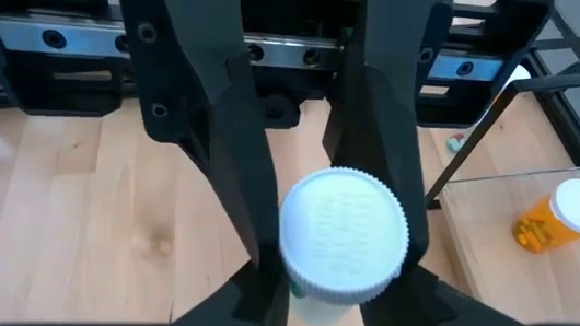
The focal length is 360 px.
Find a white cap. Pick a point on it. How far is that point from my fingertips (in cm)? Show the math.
Where the fingertips would meet: at (324, 251), depth ≈ 10.9 cm
White cap: at (345, 230), depth ≈ 6.5 cm
Forward = object depth − fingertip depth = 6.5 − 10.9 = -4.4 cm
Right of the fingertips ≈ 0.0 cm
Down from the fingertips ≈ -1.1 cm
Total distance = √(forward² + right² + down²) = √((-4.4)² + 0.0² + (-1.1)²) = 4.5 cm
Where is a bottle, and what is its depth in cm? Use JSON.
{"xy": [572, 213], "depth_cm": 27.2}
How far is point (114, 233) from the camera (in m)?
0.38
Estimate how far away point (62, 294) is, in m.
0.35
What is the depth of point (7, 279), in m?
0.35
